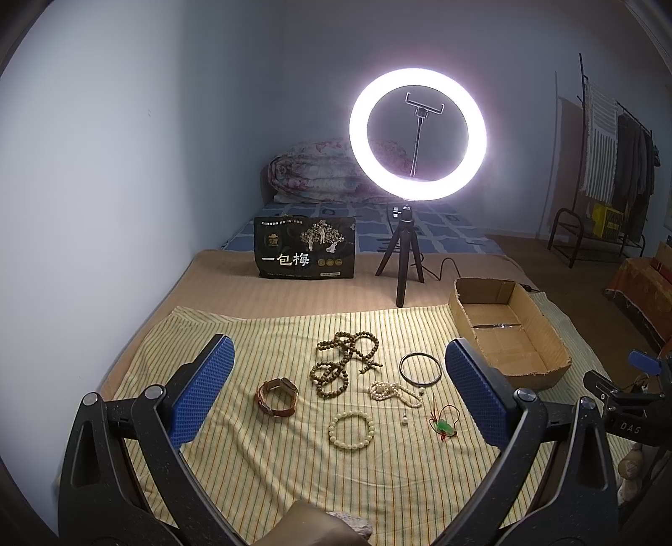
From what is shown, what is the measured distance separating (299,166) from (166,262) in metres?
0.84

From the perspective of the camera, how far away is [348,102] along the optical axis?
1464mm

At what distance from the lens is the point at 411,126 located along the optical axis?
153.7 cm

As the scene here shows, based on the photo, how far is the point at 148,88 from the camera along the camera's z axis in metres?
0.35

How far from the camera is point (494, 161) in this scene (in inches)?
63.00

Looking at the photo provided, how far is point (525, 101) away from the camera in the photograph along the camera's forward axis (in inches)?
51.72

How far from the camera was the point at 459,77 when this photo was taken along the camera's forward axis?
4.341ft

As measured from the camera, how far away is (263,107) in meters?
1.13

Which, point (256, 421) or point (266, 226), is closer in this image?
point (256, 421)

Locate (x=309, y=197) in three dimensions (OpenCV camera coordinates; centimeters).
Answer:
(-13.6, -34.0, 126.3)

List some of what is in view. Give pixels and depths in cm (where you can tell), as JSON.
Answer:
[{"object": "yellow striped cloth", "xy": [268, 470], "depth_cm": 23.0}, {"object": "black bangle", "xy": [421, 368]}, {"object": "brown watch", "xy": [276, 395], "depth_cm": 33.4}, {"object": "tripod", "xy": [405, 260], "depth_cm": 53.0}, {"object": "cream bead bracelet", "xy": [351, 430]}, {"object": "folded quilt", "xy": [318, 171], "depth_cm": 121.1}]

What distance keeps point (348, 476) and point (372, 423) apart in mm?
83

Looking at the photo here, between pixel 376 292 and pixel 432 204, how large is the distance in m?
0.98

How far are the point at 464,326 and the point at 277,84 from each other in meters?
1.64

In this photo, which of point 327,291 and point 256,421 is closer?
point 256,421

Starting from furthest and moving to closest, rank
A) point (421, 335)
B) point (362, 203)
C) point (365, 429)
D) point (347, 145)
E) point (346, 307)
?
point (362, 203) → point (347, 145) → point (346, 307) → point (421, 335) → point (365, 429)

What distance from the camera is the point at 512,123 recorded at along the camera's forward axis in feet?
4.68

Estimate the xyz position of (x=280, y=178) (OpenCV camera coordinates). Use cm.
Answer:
(-27.8, -42.5, 120.6)
